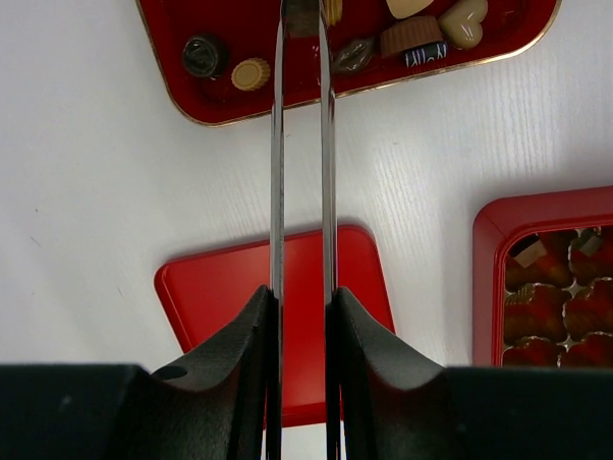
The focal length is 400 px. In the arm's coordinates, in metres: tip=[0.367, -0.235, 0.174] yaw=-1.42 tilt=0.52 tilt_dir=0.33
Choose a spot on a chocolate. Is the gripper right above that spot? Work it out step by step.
Chocolate: pixel (206, 55)
Going straight down, the gripper lands at: (326, 195)
Gap right in the image ≈ -0.077 m
Gap up in the image ≈ 0.093 m
Image right, in the arm's axes = (cos(yaw), sin(yaw)) = (cos(-1.42), sin(-1.42)) = (0.150, -0.989)
Image up, in the arm's axes = (-sin(yaw), cos(yaw)) = (0.989, 0.150)
Move = gap right · image right + gap up · image up = -0.077 · (0.150, -0.989) + 0.093 · (0.989, 0.150) = (0.080, 0.090) m
Target = tip + move = (0.367, -0.235) + (0.080, 0.090) = (0.447, -0.145) m
Length of the move = √(0.080² + 0.090²) = 0.120 m
Lined up (within 0.02 m)? 0.120 ≥ 0.02, so no
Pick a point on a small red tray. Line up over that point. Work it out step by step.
Small red tray: pixel (204, 289)
Going straight down, the gripper lands at: (326, 195)
Gap right in the image ≈ -0.102 m
Gap up in the image ≈ -0.086 m
Image right, in the arm's axes = (cos(yaw), sin(yaw)) = (cos(-1.42), sin(-1.42)) = (0.150, -0.989)
Image up, in the arm's axes = (-sin(yaw), cos(yaw)) = (0.989, 0.150)
Move = gap right · image right + gap up · image up = -0.102 · (0.150, -0.989) + (-0.086) · (0.989, 0.150) = (-0.100, 0.088) m
Target = tip + move = (0.367, -0.235) + (-0.100, 0.088) = (0.267, -0.147) m
Length of the move = √((-0.100)² + 0.088²) = 0.133 m
Lined up before the move (within 0.02 m)? 0.133 ≥ 0.02, so no
